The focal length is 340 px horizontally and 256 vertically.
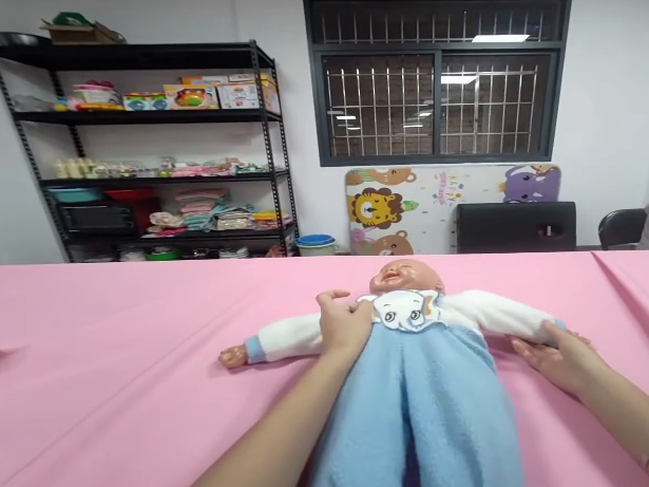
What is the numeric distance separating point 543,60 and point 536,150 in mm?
792

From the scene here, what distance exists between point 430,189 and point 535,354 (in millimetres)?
2089

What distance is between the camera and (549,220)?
2.163 m

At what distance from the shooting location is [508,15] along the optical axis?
1.883m

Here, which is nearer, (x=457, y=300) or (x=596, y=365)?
(x=596, y=365)

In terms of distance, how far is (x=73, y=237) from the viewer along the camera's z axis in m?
2.974

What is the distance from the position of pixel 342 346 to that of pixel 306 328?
0.134 metres

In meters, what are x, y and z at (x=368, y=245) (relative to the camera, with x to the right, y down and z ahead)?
(0.323, 0.021, 2.446)

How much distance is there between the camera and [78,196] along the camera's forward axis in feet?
8.981

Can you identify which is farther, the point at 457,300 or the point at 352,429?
the point at 457,300

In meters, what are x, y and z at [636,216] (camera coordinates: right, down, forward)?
(1.176, -0.128, 1.076)

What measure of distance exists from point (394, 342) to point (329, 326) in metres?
0.078

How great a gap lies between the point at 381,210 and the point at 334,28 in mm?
1592

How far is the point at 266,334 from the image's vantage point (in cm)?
49.2

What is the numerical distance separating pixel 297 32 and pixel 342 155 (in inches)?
39.82

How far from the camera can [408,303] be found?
438 mm

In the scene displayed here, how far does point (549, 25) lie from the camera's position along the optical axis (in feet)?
6.176

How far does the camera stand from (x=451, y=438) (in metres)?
0.262

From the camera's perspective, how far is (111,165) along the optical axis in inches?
102.44

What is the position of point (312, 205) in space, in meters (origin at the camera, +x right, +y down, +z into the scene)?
(-0.081, -0.373, 2.497)
